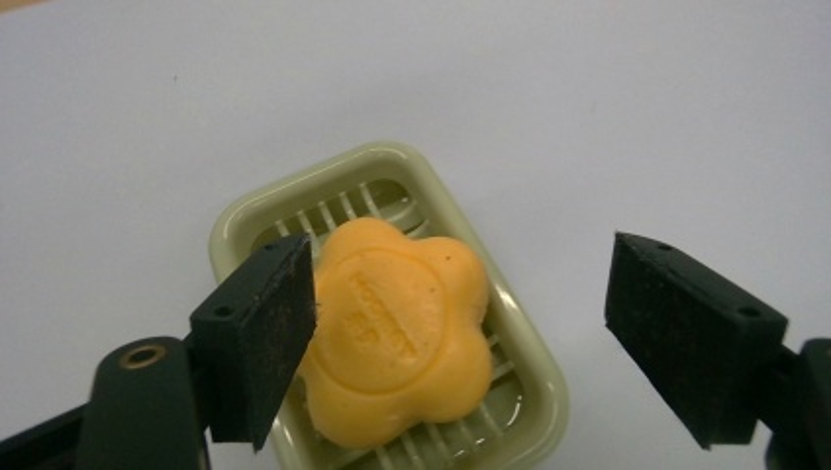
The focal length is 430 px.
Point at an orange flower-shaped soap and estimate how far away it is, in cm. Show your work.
Position in the image: (396, 361)
Edge pixels: (383, 442), (416, 241)
Apparent size = sqrt((416 - 383)**2 + (442 - 241)**2) = 204 px
Physical size ~ 5.8 cm
Distance from the camera = focal length * physical size / apparent size = 430 * 5.8 / 204 = 12.2 cm
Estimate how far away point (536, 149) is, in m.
0.201
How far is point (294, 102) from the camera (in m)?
0.214
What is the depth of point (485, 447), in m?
0.127
